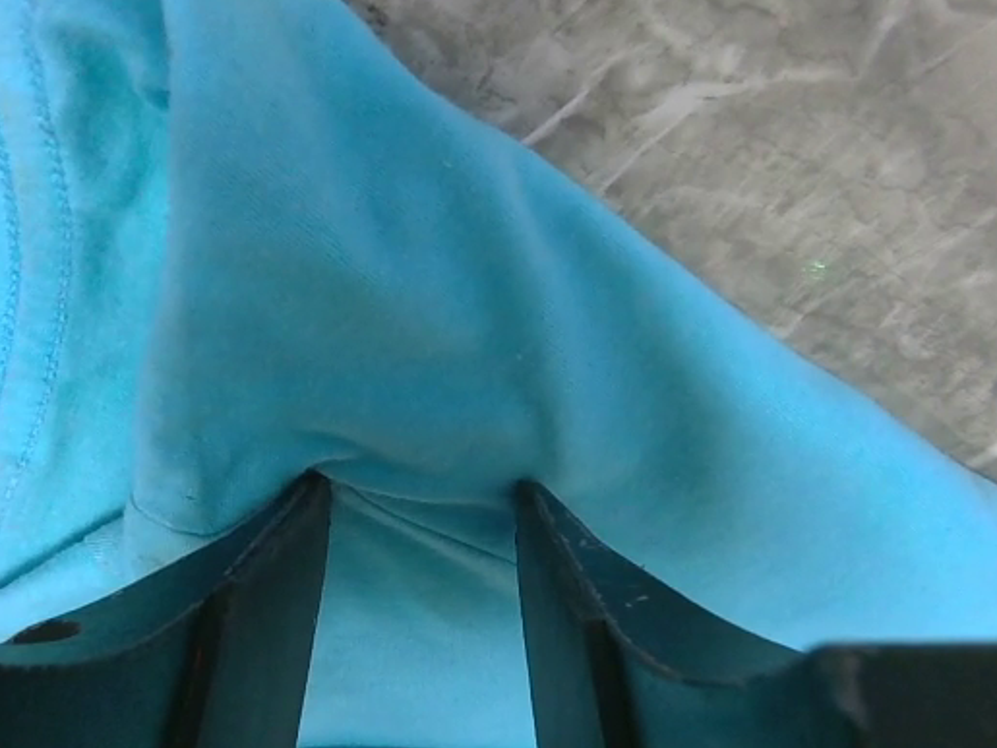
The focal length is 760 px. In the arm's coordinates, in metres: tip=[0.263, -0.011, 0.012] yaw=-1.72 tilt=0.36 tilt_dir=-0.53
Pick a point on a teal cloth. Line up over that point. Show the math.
Teal cloth: at (231, 264)
Spot straight below the gripper: (420, 496)
Gap right in the image ≈ -0.028 m
Gap up in the image ≈ 0.051 m
Image right, in the arm's axes = (cos(yaw), sin(yaw)) = (cos(-1.72), sin(-1.72)) = (-0.149, -0.989)
Image up, in the arm's axes = (-sin(yaw), cos(yaw)) = (0.989, -0.149)
Move = gap right × image right + gap up × image up = -0.028 × (-0.149, -0.989) + 0.051 × (0.989, -0.149) = (0.055, 0.020) m
New position = tip + move = (0.263, -0.011) + (0.055, 0.020) = (0.318, 0.009) m
Length of the move = √(0.055² + 0.020²) = 0.059 m
Already lined up (within 0.02 m)? 0.059 ≥ 0.02, so no
